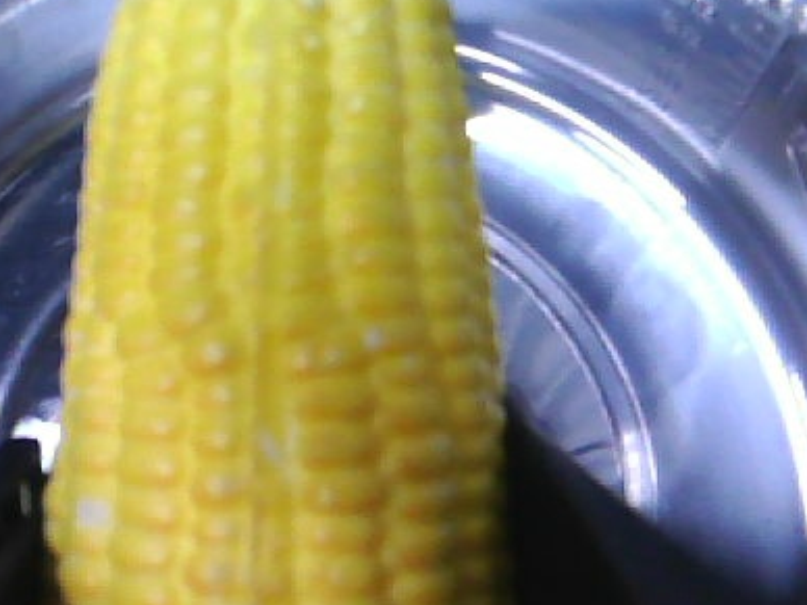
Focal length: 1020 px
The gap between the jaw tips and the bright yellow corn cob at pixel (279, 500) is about 3.2 cm.
